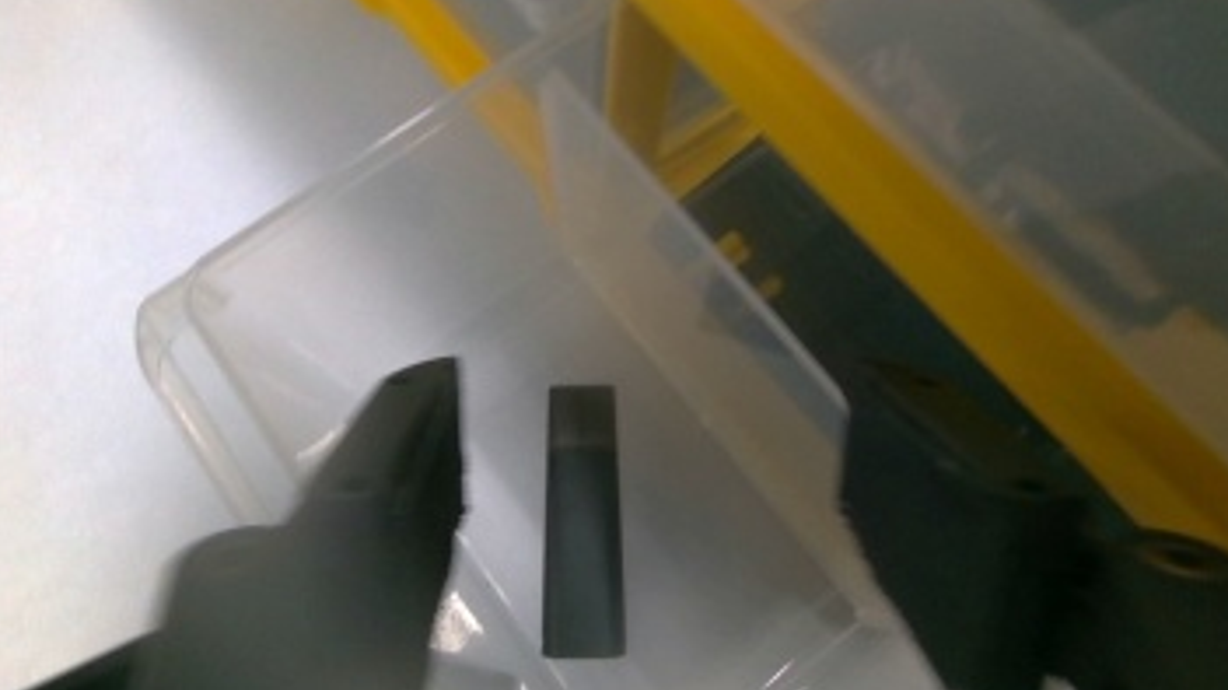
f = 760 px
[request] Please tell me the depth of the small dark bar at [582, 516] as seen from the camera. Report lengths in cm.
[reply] 17.2 centimeters
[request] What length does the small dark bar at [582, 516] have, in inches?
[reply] 2.4 inches
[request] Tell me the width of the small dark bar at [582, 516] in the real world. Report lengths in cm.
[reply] 1.7 centimeters
